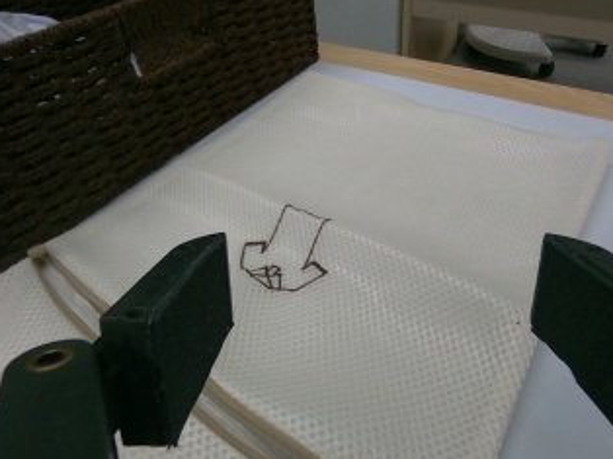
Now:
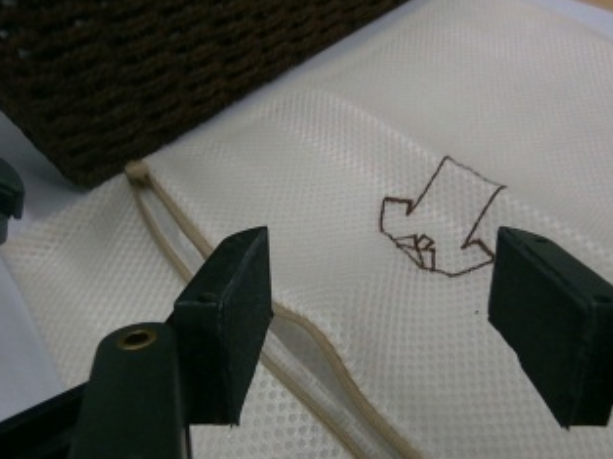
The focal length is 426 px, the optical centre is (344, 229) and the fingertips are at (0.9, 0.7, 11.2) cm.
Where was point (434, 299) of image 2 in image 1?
[279, 310]
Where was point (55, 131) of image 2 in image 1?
out of view
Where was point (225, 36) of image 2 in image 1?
[109, 139]
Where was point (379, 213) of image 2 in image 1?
[240, 255]
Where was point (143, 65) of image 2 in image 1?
[38, 169]
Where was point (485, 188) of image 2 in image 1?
[314, 222]
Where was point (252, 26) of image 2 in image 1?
[132, 129]
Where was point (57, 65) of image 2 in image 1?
out of view
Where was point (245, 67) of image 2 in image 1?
[130, 161]
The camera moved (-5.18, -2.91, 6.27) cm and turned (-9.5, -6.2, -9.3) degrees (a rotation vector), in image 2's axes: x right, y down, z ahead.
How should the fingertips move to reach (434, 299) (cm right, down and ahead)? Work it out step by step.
Same point in image 1: (279, 310)
Lens distortion: small
With the camera's turn undone = (279, 310) rotated by (9.5, 6.2, 9.3) degrees = (320, 231)
Shift in x = 320 - 434 = -114 px
Pixels from centre = 320 - 344 = -24 px
Depth = (focal length * move right - pixels from centre * move ahead) / shift = (426 * (-5.18) - (-24) * 6.27) / (-114) = (-2206.68 - (-150.48)) / (-114) = -2056.2 / (-114) = 18.0 cm
Right of the camera = (x - centre x) * depth / focal length = (434 - 344) * 18.0 / 426 = 3.8 cm
Down from the camera = (y - centre y) * depth / focal length = (299 - 229) * 18.0 / 426 = 3.0 cm
From the fingertips = (right, down, depth) - fingertips = (3.8, 3.0, 18.0) - (0.9, 0.7, 11.2) = (2.9, 2.3, 6.8) cm
Between the fingers? no
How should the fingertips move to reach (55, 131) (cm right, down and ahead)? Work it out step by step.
Same point in image 1: out of view, so can't triangulate
Estimated depth: about 19.9 cm
Right of the camera: about -13.7 cm
Down from the camera: about -4.6 cm
From the fingertips = (right, down, depth) - fingertips = (-13.7, -4.6, 19.9) - (0.9, 0.7, 11.2) = (-14.6, -5.3, 8.7) cm
Between the fingers? no
